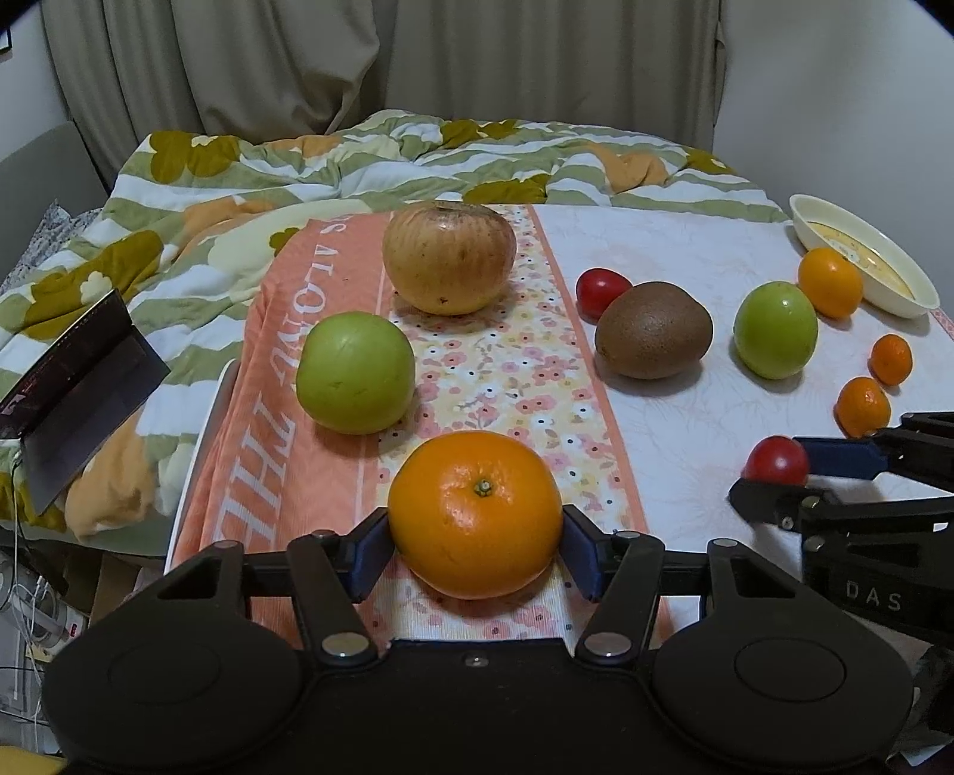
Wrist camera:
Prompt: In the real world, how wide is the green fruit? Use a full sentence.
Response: The green fruit is roughly 0.048 meters across.

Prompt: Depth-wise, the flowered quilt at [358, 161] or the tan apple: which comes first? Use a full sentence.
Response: Of the tan apple and the flowered quilt, the one nearer the lens is the tan apple.

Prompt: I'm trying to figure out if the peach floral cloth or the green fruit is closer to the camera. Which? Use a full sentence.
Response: In the depth comparison of the peach floral cloth and the green fruit, the closer one is the green fruit.

